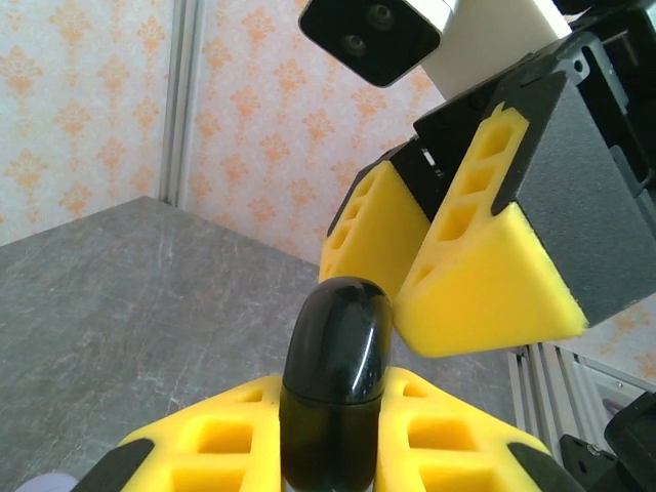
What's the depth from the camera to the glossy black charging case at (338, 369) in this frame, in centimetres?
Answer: I'd estimate 7.2 centimetres.
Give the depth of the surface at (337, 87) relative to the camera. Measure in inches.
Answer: I'd estimate 25.6 inches.
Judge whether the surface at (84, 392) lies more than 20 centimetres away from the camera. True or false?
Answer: True
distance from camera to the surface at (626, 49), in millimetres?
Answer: Around 106 millimetres.
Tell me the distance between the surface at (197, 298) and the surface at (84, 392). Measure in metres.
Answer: Roughly 0.188 metres.
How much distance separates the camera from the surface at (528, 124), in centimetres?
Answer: It's roughly 9.2 centimetres from the lens.
